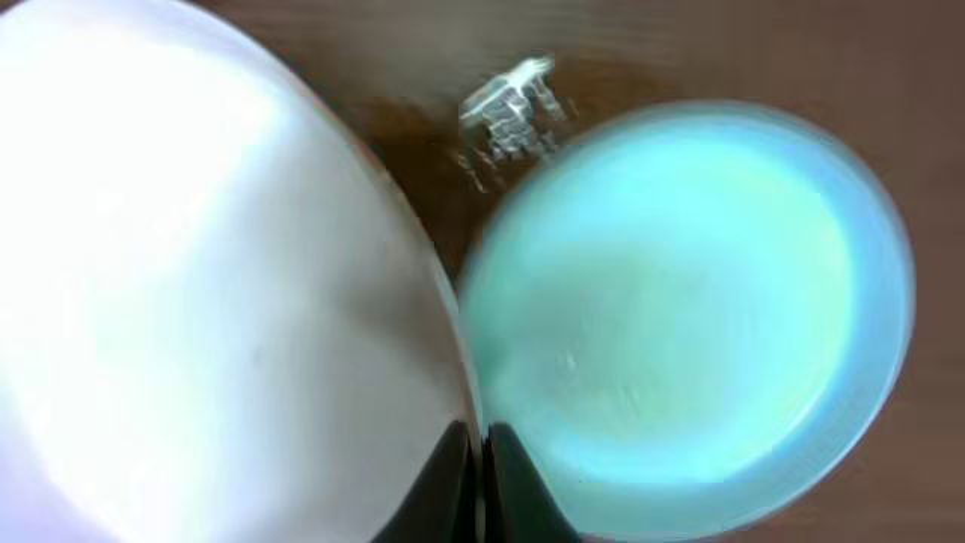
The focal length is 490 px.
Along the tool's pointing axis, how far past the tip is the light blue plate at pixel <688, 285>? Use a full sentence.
In the pointing direction, the distance still to close between the jaws and the light blue plate at pixel <688, 285> is 11.6 cm.

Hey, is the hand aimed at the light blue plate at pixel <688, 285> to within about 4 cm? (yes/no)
no

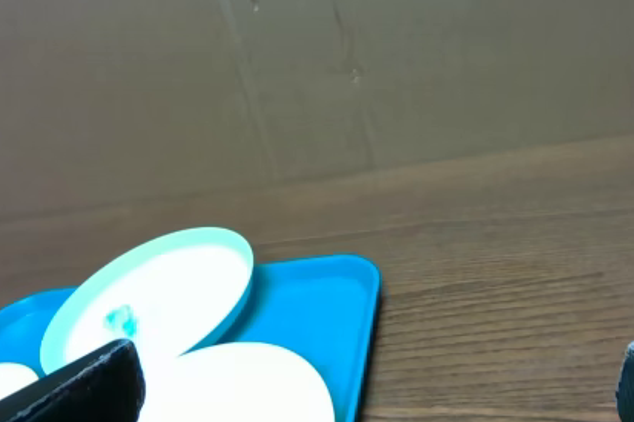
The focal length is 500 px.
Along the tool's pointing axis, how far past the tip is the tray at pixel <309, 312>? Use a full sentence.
In the pointing direction, the distance still to close between the jaws and the tray at pixel <309, 312> is 26.1 cm.

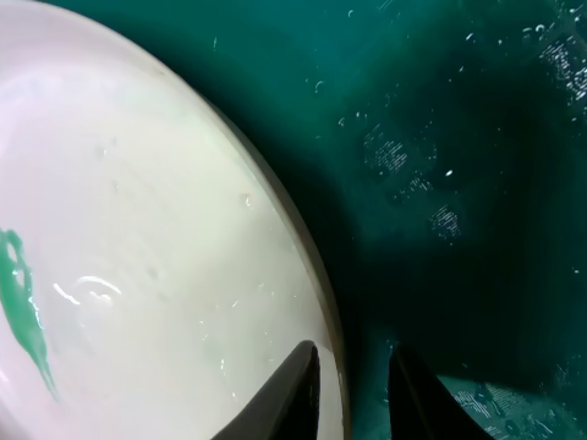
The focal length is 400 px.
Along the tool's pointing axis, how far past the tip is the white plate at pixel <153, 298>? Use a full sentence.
In the pointing direction, the distance still to close between the jaws and the white plate at pixel <153, 298> is 2.7 cm.

